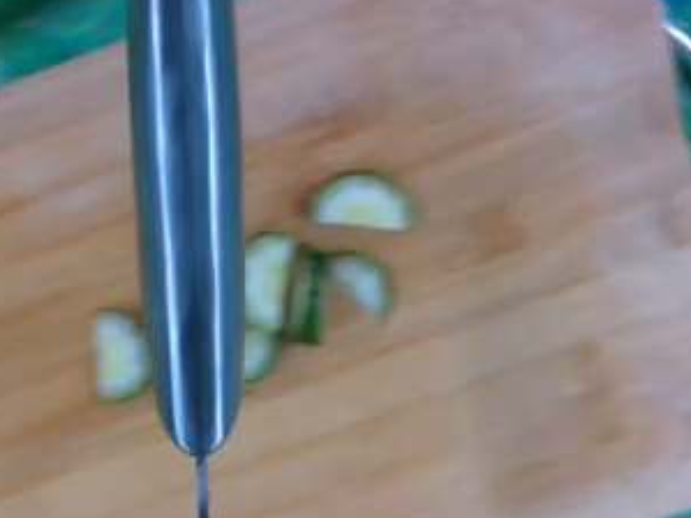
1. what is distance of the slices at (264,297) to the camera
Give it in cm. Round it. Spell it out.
thirty-seven centimetres
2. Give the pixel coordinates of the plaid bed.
no plaid bed in this image
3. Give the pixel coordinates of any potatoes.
can't see any potatoes
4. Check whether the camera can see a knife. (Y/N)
Y
